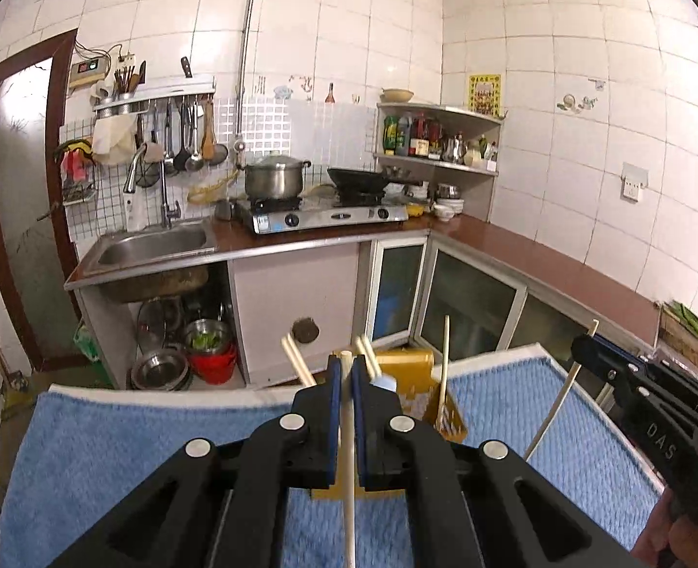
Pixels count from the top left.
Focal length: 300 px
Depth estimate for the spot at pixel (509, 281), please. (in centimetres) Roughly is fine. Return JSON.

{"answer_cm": 104}

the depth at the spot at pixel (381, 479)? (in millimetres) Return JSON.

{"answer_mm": 60}

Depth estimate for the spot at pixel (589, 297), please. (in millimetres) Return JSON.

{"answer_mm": 829}

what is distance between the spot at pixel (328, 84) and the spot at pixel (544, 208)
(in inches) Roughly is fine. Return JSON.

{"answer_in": 53}

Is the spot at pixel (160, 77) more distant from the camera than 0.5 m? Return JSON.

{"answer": true}

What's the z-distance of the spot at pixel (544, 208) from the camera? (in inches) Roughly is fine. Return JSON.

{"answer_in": 53}

